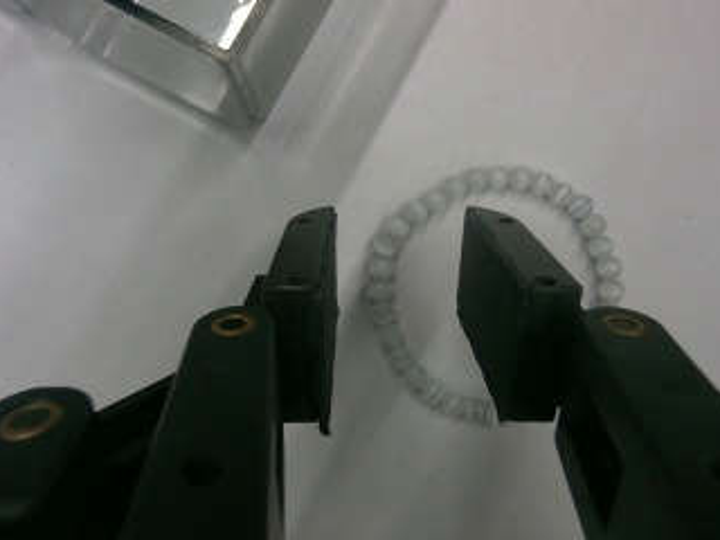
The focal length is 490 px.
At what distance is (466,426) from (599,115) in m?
0.09

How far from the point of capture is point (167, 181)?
12.5 cm

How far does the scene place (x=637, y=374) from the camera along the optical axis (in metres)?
0.06

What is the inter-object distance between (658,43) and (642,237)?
5.4 centimetres

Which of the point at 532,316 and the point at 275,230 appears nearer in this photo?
the point at 532,316

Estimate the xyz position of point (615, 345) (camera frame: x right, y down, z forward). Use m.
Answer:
(0.035, 0.010, 0.066)

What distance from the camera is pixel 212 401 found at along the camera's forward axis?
6.0 centimetres

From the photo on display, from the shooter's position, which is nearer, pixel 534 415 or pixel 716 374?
pixel 534 415

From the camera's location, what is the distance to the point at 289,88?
12.8 centimetres

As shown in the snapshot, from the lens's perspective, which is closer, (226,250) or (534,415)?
(534,415)

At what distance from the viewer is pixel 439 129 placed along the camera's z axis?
0.421ft

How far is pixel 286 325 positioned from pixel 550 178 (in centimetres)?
8.6

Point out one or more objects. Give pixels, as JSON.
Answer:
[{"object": "bracelet", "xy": [563, 196]}]

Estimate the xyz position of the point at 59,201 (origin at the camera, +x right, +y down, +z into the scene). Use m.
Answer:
(-0.076, -0.017, 0.124)

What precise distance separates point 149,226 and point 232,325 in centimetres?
6.2

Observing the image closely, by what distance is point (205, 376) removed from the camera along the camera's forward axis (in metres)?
0.06

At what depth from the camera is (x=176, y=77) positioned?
0.10 meters

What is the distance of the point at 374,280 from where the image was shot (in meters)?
0.12
